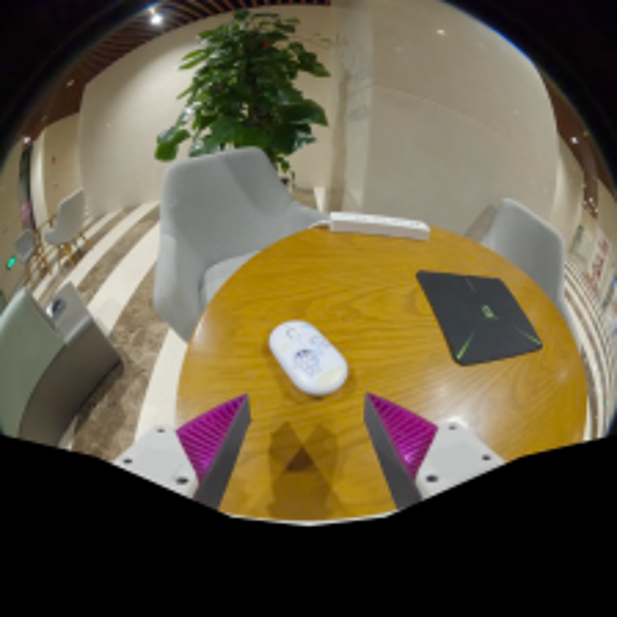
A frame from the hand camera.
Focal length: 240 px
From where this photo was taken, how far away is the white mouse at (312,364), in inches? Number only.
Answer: 9.3
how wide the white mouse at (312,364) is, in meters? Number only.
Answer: 0.056
